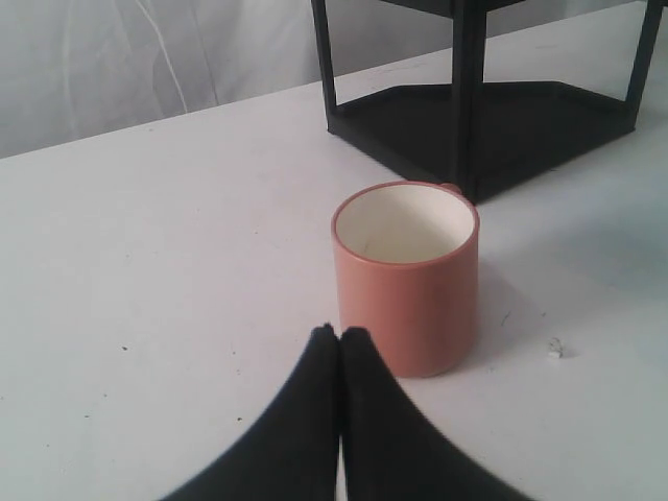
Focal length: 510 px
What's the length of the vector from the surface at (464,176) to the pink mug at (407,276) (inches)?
6.8
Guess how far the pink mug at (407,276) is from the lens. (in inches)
9.8
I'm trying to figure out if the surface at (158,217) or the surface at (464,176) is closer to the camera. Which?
surface at (464,176)
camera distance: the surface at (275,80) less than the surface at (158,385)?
No
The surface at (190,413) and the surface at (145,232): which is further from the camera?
surface at (145,232)
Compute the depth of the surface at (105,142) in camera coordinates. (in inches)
25.8
